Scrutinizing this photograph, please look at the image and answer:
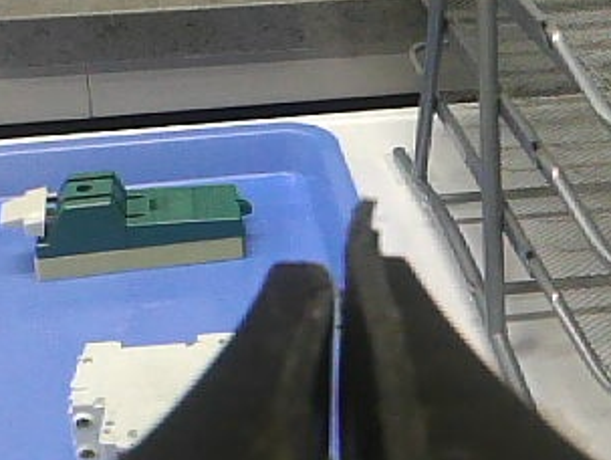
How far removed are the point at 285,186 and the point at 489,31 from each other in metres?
0.241

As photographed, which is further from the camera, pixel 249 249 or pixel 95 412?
pixel 249 249

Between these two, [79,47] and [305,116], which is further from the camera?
[305,116]

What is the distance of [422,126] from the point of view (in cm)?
63.4

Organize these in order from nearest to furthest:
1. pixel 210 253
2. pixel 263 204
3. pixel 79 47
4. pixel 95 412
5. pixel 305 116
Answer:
1. pixel 95 412
2. pixel 210 253
3. pixel 263 204
4. pixel 79 47
5. pixel 305 116

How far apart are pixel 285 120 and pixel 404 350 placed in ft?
2.216

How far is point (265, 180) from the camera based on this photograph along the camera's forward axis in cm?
67.6

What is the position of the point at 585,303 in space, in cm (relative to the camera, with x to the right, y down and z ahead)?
(15.1, 3.9, 53.8)

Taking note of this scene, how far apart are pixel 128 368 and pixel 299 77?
1.129ft

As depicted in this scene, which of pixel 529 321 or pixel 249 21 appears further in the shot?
pixel 249 21

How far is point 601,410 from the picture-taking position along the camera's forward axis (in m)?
0.486

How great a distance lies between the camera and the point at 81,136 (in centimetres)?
68.3

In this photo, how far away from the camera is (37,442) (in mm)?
478

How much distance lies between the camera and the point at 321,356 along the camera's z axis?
0.098m

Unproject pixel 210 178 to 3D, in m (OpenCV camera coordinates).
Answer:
(-0.065, -0.035, 0.680)

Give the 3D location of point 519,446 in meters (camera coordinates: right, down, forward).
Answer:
(0.016, 0.015, 0.074)

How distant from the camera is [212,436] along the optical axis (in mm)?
79

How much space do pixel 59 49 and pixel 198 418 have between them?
0.669m

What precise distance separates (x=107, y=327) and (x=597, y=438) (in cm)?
25.6

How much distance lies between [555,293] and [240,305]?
0.184 m

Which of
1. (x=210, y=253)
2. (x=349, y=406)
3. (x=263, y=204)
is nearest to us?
(x=349, y=406)

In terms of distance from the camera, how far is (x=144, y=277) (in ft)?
1.921

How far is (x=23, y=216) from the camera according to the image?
570mm
